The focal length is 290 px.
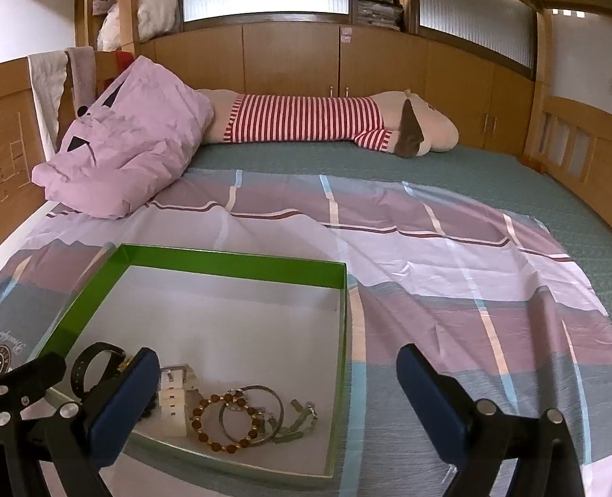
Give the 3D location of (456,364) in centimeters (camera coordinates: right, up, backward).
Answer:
(16.6, -12.1, -26.1)

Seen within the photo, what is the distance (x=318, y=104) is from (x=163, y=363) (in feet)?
3.000

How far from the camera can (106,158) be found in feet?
1.677

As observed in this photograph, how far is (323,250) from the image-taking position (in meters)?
0.420

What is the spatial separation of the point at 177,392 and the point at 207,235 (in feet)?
1.007

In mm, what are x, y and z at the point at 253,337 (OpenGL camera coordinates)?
(-55, -95, -292)

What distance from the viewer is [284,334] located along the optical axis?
29.8 centimetres

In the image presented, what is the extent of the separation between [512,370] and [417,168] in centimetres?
64.3

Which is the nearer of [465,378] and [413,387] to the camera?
[413,387]

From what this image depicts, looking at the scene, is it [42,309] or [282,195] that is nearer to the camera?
[42,309]

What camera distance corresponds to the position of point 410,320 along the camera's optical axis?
30.8 centimetres

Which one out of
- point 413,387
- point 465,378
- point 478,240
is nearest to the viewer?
point 413,387

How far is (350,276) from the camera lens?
0.368m

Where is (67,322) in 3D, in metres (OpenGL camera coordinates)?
(-0.241, -0.072, -0.207)

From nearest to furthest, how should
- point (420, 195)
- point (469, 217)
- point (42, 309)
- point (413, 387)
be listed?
point (413, 387) < point (42, 309) < point (469, 217) < point (420, 195)

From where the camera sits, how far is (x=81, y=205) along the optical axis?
0.452 m

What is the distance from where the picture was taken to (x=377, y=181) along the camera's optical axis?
0.623 meters

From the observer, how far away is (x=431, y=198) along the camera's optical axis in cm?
58.4

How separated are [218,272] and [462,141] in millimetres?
1311

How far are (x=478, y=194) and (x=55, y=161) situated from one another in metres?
1.060

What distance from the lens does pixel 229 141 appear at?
0.886 metres

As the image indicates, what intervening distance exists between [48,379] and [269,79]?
3.876ft

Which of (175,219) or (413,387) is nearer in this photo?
(413,387)
